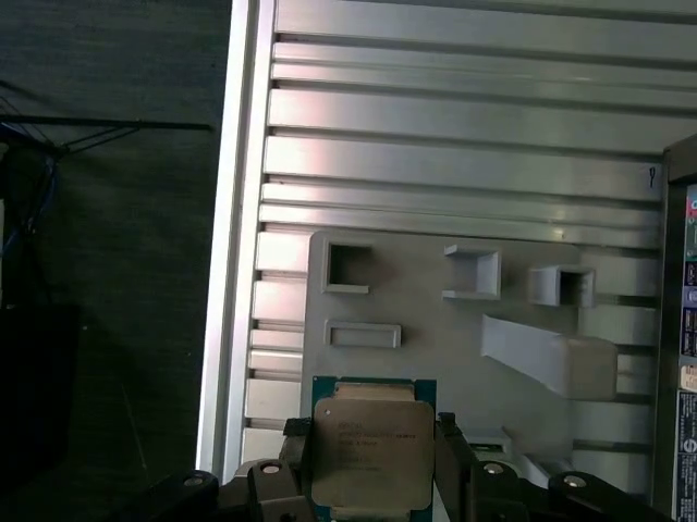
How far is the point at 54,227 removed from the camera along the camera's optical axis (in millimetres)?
1217

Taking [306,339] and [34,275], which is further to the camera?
[34,275]

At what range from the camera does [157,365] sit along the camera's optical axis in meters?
1.19

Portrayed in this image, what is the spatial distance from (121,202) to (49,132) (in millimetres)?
252

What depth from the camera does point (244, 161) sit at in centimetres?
36.2

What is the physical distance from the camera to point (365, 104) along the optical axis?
358mm

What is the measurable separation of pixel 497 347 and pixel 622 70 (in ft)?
0.85

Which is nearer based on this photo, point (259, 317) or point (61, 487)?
point (259, 317)

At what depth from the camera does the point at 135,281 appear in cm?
120.9

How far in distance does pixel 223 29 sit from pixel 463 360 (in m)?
1.28

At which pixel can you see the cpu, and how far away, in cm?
(370, 435), 15.1 cm

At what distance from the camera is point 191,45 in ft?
4.12

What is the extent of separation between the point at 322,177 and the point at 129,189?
3.498 ft

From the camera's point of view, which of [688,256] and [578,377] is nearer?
[578,377]

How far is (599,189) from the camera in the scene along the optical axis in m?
0.35

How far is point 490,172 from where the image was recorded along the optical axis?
0.35 m

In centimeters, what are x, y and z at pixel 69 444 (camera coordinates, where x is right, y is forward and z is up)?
(-76.7, 118.3, -49.6)

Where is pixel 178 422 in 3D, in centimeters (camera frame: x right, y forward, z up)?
(-46.4, 118.5, -43.4)
